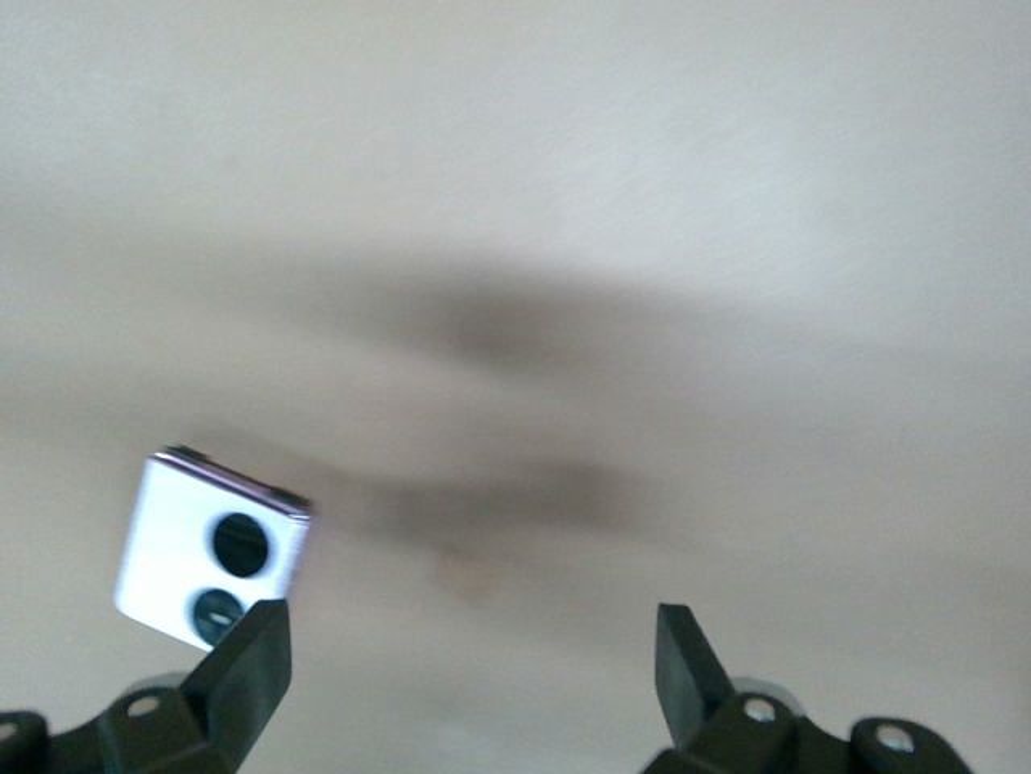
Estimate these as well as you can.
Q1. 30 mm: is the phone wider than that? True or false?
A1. true

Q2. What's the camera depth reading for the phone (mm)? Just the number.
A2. 276

